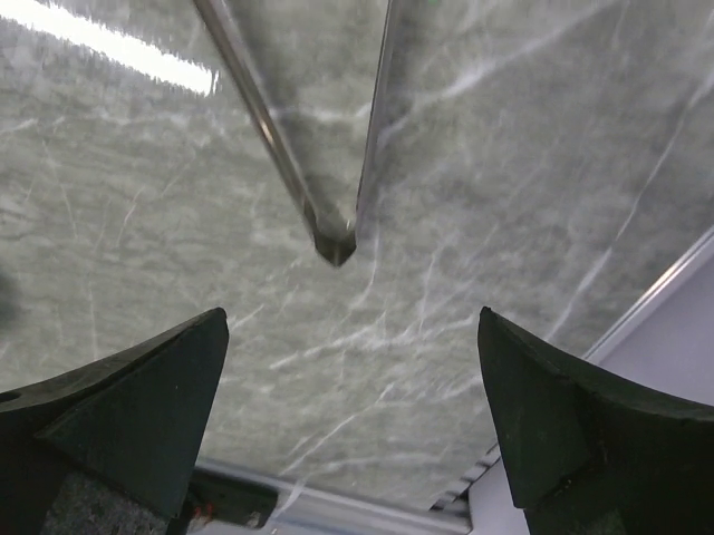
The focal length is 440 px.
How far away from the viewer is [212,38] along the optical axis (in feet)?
0.618

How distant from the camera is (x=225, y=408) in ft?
1.117

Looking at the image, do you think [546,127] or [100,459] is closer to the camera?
[100,459]

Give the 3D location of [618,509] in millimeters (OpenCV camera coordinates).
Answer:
(39, 38, 67)

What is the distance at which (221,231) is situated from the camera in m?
0.245

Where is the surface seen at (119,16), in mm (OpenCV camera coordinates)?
(-105, -106, 185)

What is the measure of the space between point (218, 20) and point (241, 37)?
0.036 ft

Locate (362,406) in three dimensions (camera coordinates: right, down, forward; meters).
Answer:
(-0.002, 0.107, 0.331)

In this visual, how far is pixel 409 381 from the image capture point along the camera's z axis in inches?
12.31

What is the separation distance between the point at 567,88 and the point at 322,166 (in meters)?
0.118

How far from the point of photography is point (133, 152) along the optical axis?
0.220 m

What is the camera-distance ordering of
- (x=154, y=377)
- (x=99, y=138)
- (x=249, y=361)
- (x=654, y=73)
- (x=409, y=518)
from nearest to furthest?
(x=154, y=377)
(x=654, y=73)
(x=99, y=138)
(x=249, y=361)
(x=409, y=518)

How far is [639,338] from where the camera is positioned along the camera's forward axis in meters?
0.282

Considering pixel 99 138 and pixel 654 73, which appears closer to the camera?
pixel 654 73

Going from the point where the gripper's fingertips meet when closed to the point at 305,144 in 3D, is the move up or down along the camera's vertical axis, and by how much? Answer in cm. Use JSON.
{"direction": "up", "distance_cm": 7.8}

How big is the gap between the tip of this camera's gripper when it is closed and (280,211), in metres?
0.107

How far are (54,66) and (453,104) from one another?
18.3 centimetres

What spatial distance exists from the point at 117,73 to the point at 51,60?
29 mm

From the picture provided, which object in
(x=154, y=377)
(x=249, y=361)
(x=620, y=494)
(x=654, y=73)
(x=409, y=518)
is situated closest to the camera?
(x=620, y=494)

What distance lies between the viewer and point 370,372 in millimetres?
308

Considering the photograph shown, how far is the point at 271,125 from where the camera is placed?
209 millimetres

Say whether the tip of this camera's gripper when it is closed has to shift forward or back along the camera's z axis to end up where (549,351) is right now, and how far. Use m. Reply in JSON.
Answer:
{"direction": "back", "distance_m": 0.045}

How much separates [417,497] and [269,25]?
15.87 inches

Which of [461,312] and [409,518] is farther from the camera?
[409,518]

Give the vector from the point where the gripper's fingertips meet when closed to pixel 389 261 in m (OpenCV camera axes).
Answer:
(0.019, -0.021, 0.103)

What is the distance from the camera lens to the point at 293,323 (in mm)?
284

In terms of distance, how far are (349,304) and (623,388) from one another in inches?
7.88
